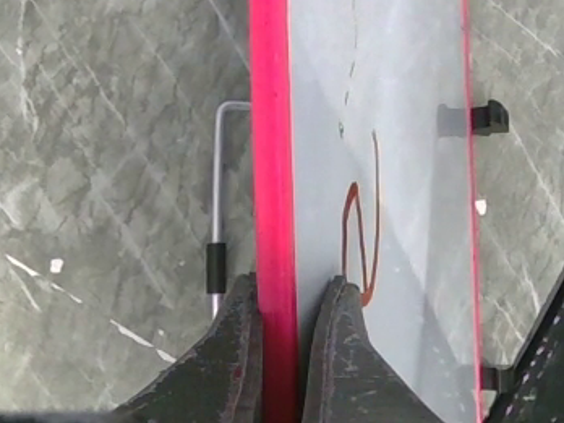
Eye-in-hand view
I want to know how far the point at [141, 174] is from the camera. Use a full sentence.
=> The range from the camera to the point at [141, 174] is 361 millimeters.
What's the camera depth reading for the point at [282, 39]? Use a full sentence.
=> In this image, the depth of the point at [282, 39] is roughly 123 millimeters.
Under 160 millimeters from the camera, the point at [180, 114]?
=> No.
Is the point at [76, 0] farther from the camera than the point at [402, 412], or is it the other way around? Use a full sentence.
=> Of the point at [76, 0] and the point at [402, 412], the camera is farther from the point at [76, 0].
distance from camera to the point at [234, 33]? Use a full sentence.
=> In this image, the depth of the point at [234, 33] is roughly 380 millimeters.
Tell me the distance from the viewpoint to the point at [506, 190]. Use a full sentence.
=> The image puts the point at [506, 190] at a depth of 428 millimeters.
